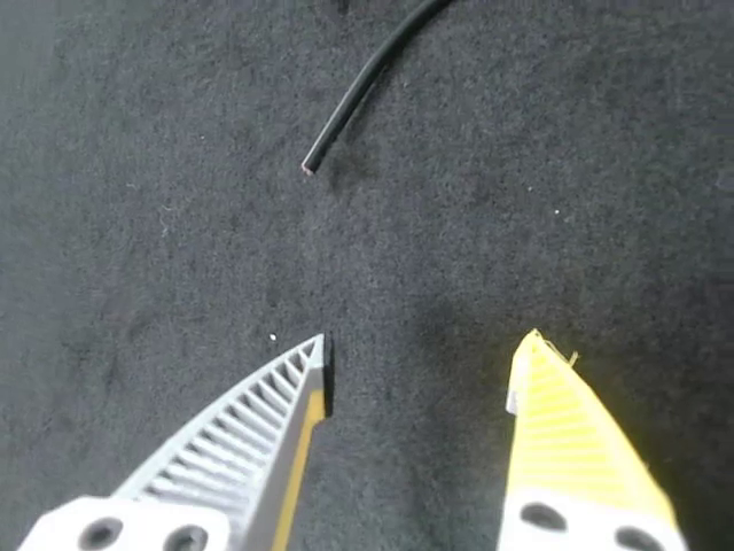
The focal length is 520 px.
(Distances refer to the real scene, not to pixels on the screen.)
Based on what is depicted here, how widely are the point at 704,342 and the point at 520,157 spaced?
6.3cm

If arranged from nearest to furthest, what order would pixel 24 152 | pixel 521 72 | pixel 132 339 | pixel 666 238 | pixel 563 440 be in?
1. pixel 563 440
2. pixel 666 238
3. pixel 521 72
4. pixel 132 339
5. pixel 24 152

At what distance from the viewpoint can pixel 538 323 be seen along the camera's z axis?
0.14m

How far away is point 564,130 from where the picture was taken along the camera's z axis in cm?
14.0

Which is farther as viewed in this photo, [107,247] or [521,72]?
[107,247]

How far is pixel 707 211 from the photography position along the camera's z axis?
123 mm

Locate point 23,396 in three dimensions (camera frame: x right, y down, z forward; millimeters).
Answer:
(-135, 52, 214)

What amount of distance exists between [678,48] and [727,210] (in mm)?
43

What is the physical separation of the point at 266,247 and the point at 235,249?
0.042ft

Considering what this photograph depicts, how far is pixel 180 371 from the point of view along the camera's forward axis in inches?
7.19

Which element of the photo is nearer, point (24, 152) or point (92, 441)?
point (92, 441)

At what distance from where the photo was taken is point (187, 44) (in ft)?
0.67

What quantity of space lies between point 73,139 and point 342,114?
0.426 feet

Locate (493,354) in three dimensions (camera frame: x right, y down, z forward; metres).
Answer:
(0.037, 0.023, 0.139)

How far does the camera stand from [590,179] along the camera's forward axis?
0.14m

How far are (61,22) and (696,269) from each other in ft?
0.88

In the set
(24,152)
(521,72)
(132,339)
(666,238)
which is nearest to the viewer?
(666,238)

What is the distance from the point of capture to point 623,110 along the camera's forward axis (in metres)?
0.13

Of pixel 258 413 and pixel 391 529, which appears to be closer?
pixel 258 413

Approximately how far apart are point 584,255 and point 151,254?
14.8cm

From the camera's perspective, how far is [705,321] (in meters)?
0.12

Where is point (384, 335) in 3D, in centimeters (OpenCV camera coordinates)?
(0.9, 2.0, 15.3)

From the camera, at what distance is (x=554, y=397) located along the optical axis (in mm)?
100
